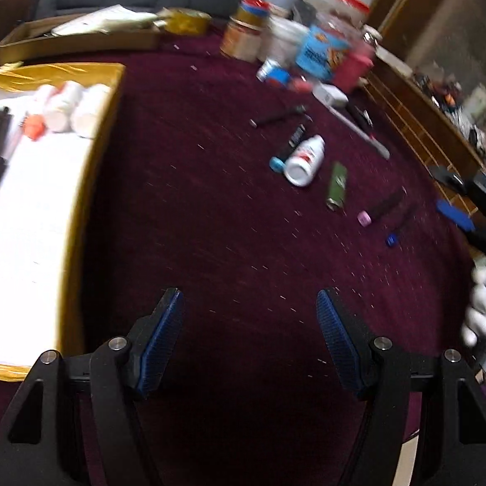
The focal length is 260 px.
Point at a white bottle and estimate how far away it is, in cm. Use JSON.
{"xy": [304, 160], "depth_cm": 25.4}
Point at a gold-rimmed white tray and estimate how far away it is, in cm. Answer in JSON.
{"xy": [34, 230], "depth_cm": 14.0}
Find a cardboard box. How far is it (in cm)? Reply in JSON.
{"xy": [75, 40], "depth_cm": 25.5}
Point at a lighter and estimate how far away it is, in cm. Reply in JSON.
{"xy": [338, 185], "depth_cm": 28.2}
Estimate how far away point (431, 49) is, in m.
0.94
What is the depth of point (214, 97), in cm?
31.9
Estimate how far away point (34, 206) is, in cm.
14.9
